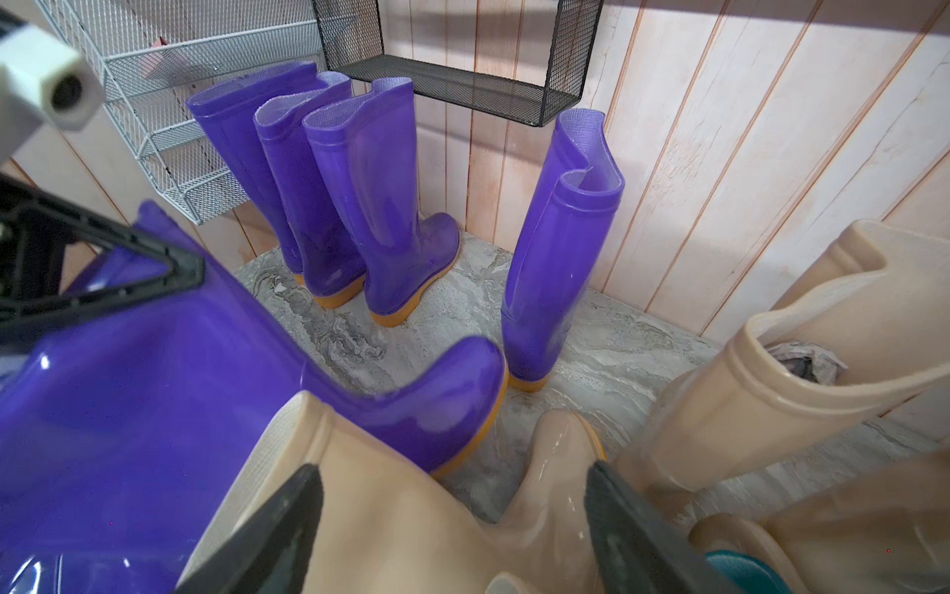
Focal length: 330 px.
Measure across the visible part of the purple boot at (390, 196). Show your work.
Actual size ≈ 25.8 cm
Edge pixels: (355, 97), (424, 290)
Size in pixels = √((424 - 355)² + (290 - 97)²) = 205 px
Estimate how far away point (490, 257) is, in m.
0.60
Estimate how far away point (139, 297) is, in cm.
15.3
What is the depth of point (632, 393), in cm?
42.0
